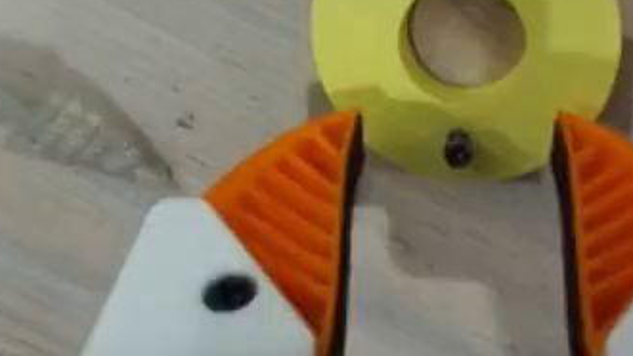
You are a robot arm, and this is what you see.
1. Depth reading at the small black screw at (456, 150)? (Unit: centimeters)
20.4 centimeters
2. Depth reading at pixel (144, 92)? (Unit: centimeters)
25.2 centimeters
3. Depth reading at pixel (272, 276)? (Unit: centimeters)
16.3 centimeters
4. Depth reading at pixel (406, 295)? (Unit: centimeters)
25.8 centimeters
5. Depth reading at pixel (69, 265)? (Unit: centimeters)
29.6 centimeters
